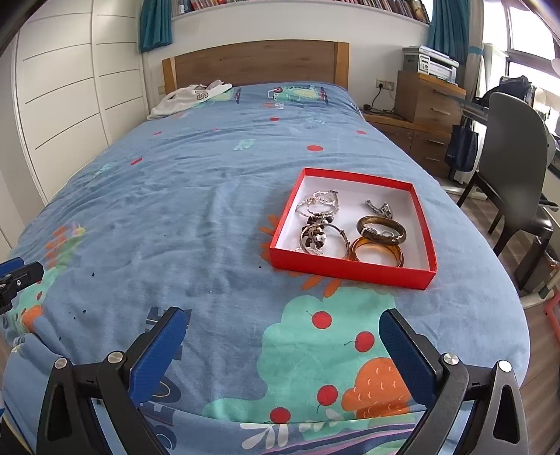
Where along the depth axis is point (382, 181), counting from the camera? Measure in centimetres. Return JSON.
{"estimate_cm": 37.2}
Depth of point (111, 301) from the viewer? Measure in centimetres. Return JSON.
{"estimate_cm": 23.6}
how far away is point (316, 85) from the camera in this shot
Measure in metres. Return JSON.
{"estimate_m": 1.330}
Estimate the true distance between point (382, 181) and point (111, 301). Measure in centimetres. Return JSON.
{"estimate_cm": 47.3}
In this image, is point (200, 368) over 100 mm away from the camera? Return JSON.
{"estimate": true}
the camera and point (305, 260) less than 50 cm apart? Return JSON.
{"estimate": true}
